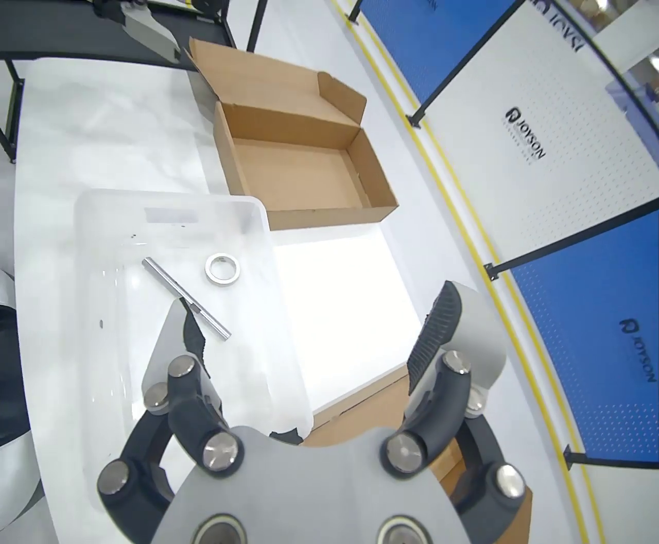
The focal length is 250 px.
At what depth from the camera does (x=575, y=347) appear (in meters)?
1.362

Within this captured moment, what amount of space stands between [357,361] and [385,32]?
254.8 cm

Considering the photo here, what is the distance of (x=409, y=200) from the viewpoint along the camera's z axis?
1625mm

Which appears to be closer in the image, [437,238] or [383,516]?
[383,516]

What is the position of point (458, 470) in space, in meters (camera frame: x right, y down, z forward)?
(0.229, 0.338, 0.400)

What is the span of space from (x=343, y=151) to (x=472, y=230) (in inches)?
59.77

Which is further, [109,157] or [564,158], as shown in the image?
[564,158]

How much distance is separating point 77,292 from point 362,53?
2.503m

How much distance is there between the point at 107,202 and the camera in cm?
25.8

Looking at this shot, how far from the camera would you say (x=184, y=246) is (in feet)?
1.158

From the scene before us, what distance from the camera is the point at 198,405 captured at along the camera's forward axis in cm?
6.9

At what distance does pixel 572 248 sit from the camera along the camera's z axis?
1.324 m

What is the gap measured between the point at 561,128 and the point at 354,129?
4.785ft

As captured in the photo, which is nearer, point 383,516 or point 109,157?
point 383,516

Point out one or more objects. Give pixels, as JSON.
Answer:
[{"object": "clear tray", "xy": [257, 216]}]

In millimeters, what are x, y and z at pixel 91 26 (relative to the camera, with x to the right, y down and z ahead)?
(-450, -473, 416)

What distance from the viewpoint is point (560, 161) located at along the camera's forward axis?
126.9 cm

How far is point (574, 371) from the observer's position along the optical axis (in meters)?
1.378
